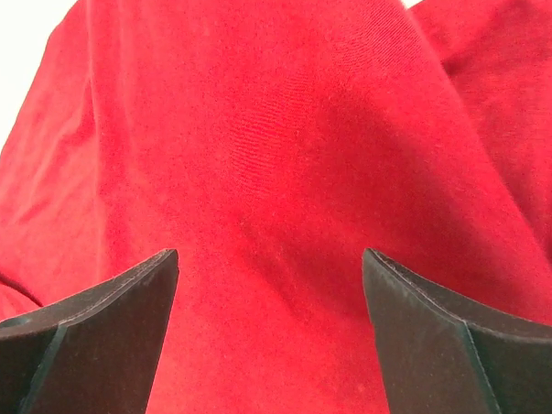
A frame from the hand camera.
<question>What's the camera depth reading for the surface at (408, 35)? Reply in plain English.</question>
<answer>Somewhere near 0.129 m.</answer>
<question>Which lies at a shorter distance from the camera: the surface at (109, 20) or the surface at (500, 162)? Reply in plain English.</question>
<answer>The surface at (500, 162) is the nearer one.</answer>
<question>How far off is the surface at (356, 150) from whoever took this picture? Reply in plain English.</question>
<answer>Roughly 0.146 m from the viewpoint.</answer>
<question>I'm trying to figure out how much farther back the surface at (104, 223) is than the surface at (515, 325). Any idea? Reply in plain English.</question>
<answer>The surface at (104, 223) is farther by 0.194 m.</answer>
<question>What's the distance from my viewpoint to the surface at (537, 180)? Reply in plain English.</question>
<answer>Its depth is about 0.154 m.</answer>
